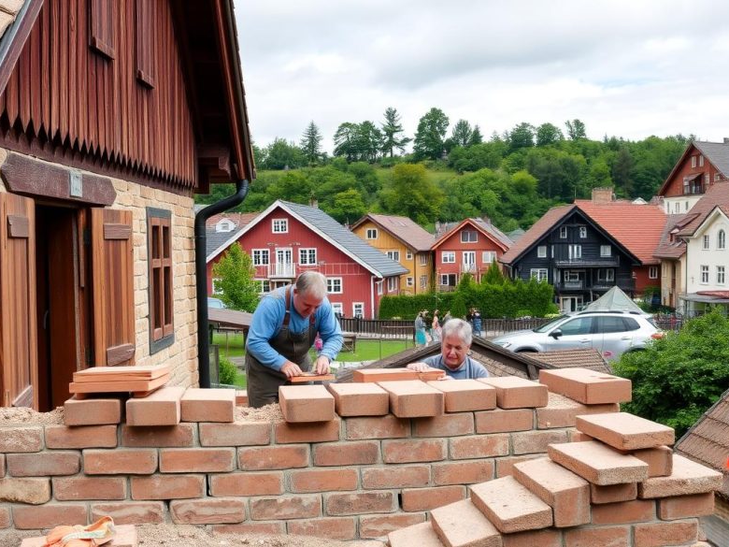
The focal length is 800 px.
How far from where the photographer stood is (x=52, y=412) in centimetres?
383

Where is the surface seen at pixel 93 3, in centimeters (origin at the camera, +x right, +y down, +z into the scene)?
(-202, -201, 588)

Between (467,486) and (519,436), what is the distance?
37 cm

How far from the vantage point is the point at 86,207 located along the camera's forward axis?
586 cm

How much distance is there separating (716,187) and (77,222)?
52.9 meters

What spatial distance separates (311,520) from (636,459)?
1.55 metres

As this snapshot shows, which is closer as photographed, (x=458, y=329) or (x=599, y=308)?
(x=458, y=329)

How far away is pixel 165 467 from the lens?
12.0ft

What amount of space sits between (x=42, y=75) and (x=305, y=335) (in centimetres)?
258

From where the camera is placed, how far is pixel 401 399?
378 centimetres

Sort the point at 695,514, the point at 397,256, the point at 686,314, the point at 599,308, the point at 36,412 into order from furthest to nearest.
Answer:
1. the point at 397,256
2. the point at 686,314
3. the point at 599,308
4. the point at 36,412
5. the point at 695,514

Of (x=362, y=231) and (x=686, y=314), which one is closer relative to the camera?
(x=686, y=314)

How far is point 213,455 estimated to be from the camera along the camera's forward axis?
3.70 meters

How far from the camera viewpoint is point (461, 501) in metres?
3.43

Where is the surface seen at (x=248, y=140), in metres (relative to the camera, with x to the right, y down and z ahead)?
(-1.36, -1.55, 9.26)

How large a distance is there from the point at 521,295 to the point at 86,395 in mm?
47355

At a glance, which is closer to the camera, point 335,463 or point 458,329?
point 335,463

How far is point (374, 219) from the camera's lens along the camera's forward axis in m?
64.6

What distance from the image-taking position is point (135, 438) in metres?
3.65

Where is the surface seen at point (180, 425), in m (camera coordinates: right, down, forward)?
(-0.86, 0.71, 3.68)

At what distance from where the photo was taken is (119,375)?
3582 mm

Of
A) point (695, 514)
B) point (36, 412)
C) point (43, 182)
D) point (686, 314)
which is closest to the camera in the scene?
point (695, 514)

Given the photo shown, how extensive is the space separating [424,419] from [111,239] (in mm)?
3294
